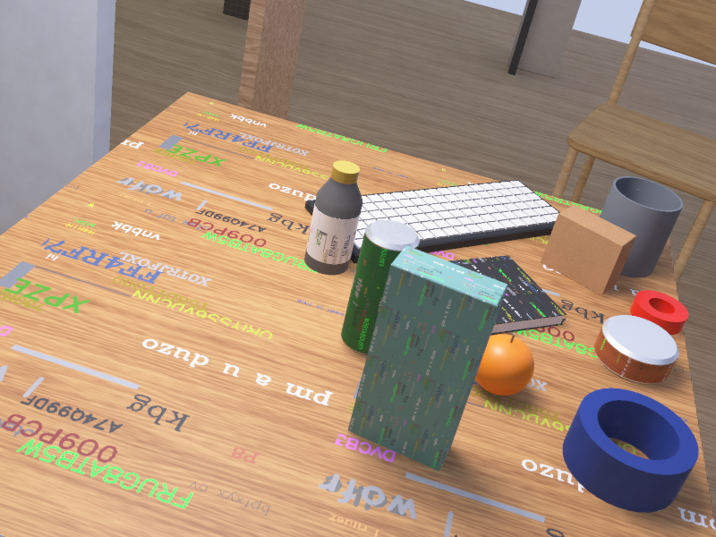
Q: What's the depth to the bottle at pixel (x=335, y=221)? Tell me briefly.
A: The depth is 92.9 cm.
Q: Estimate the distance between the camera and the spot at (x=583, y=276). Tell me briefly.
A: 105.5 cm.
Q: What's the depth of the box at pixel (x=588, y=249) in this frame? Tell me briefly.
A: I'd say 103.9 cm.
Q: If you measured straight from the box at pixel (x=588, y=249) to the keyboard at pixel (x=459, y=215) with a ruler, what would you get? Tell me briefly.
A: They're about 17.5 cm apart.
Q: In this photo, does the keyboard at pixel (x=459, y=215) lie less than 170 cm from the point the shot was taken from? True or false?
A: True.
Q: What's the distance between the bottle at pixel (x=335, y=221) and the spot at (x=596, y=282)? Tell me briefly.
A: Roughly 34.7 cm in a straight line.
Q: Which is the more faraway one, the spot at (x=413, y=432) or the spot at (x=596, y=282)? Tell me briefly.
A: It would be the spot at (x=596, y=282).
